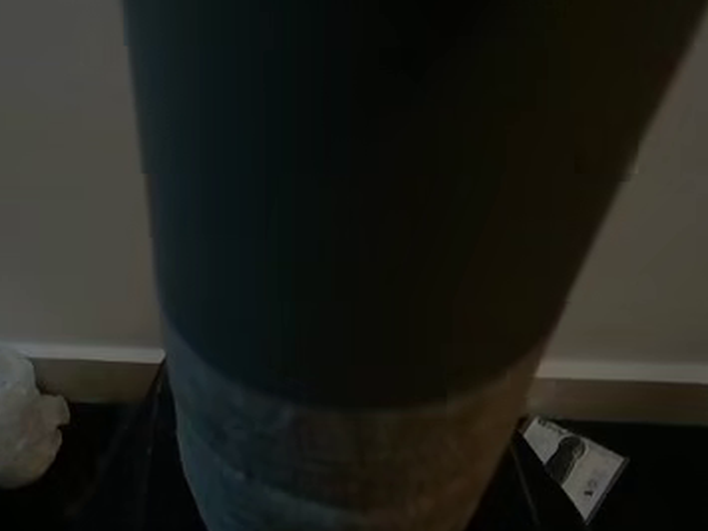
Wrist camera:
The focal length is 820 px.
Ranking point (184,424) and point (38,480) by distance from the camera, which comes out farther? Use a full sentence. Seen from the camera, of point (184,424) and point (38,480) the further one is point (38,480).
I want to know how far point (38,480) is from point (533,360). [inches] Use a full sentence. From point (38,480) to point (533,360) it is 31.7 in.
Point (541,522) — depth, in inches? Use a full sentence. The camera is separated from point (541,522) by 2.8 in.
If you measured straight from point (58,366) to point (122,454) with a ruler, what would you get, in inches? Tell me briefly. Straight-line distance, point (58,366) to point (122,454): 30.6 in.
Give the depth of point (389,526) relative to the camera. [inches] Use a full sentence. In this image, the depth of point (389,526) is roughly 2.4 in.
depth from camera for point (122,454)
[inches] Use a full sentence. Measured from the camera, point (122,454) is 2.8 in away.
